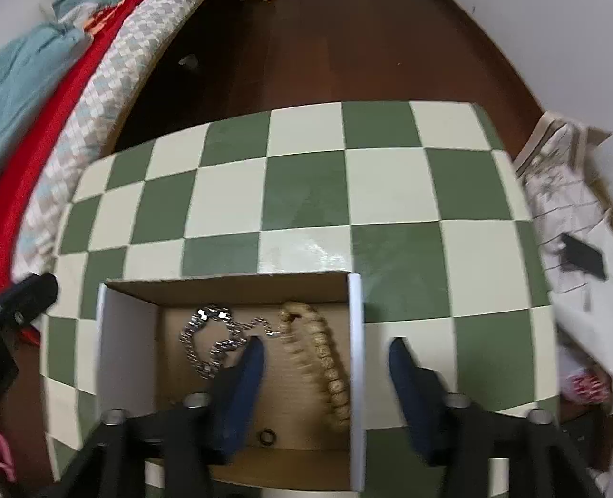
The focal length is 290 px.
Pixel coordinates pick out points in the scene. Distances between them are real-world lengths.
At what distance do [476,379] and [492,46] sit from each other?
1.369 m

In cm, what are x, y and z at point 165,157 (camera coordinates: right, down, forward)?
(-16.4, -10.8, 30.2)

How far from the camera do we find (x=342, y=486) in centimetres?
11.3

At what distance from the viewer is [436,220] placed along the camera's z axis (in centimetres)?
22.5

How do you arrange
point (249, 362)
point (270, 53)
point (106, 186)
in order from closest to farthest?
point (249, 362)
point (106, 186)
point (270, 53)

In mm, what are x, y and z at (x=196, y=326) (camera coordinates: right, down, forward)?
(-91, 61, 222)

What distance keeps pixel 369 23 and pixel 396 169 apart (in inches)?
51.85

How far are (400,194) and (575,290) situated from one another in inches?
18.69

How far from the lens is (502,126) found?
2.523ft

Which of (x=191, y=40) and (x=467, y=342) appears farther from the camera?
(x=191, y=40)

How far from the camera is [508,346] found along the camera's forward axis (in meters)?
0.179

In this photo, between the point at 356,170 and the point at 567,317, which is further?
the point at 567,317

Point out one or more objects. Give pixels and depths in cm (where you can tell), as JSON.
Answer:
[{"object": "wooden bead bracelet", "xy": [323, 359]}, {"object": "small dark ring", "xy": [267, 436]}, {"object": "open cardboard box", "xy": [356, 374], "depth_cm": 13.0}, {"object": "silver chain bracelet", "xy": [207, 345]}]

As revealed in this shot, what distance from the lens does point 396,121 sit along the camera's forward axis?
0.878 feet

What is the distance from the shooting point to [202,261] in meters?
0.245

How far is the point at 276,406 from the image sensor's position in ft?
0.631

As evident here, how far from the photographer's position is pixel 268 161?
0.888 ft

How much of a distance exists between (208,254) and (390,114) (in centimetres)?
22.4
